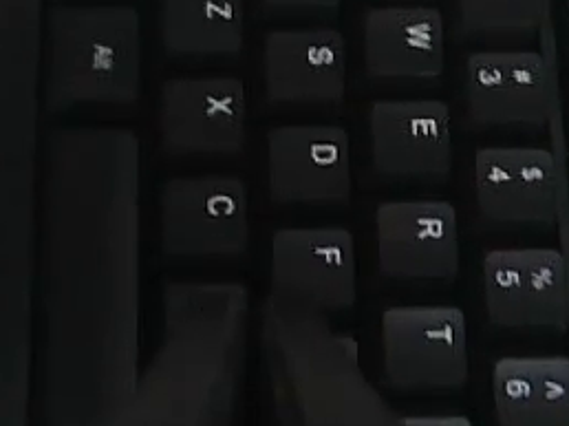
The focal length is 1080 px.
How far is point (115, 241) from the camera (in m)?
0.19
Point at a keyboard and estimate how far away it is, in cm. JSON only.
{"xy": [329, 36], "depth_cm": 20.3}
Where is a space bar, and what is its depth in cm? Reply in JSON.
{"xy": [89, 237], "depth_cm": 19.1}
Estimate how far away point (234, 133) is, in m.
0.20
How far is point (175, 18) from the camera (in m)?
0.20
